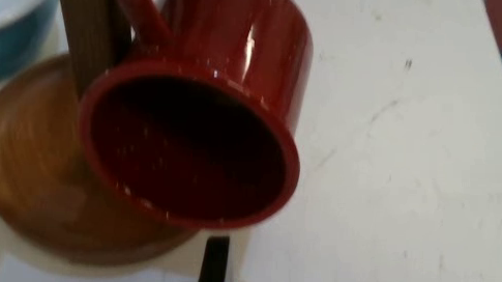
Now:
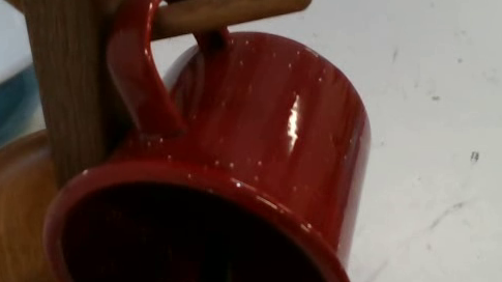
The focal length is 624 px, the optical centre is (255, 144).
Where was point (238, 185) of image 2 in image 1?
[213, 74]
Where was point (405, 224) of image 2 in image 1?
[350, 119]
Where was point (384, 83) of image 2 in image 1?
[335, 7]
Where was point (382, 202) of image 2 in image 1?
[332, 104]
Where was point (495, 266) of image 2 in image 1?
[420, 147]
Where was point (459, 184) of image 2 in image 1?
[394, 86]
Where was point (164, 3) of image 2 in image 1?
out of view
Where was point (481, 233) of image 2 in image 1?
[410, 123]
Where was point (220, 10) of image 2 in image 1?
out of view
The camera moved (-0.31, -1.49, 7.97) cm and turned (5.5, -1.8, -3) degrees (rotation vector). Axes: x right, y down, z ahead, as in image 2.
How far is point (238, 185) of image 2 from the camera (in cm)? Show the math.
Same point in image 1: (213, 74)
Lens distortion: small
With the camera's turn undone = (213, 74) rotated by (-5.5, 1.8, 3) degrees = (235, 133)
Parallax in y = 133 - 185 = -52 px
Pixels from centre = 133 - 144 = -11 px
Depth = (focal length * move down - pixels from centre * move ahead) / parallax = (624 * (-1.49) - (-11) * 7.97) / (-52) = (-929.76 - (-87.67)) / (-52) = -842.09 / (-52) = 16.2 cm
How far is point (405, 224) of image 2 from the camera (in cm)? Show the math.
Same point in image 1: (350, 119)
Lens distortion: small
With the camera's turn undone = (350, 119) rotated by (-5.5, 1.8, 3) degrees = (370, 185)
Parallax in y = 185 - 224 = -39 px
Pixels from centre = 185 - 144 = 41 px
Depth = (focal length * move down - pixels from centre * move ahead) / parallax = (624 * (-1.49) - 41 * 7.97) / (-39) = (-929.76 - 326.77) / (-39) = -1256.53 / (-39) = 32.2 cm
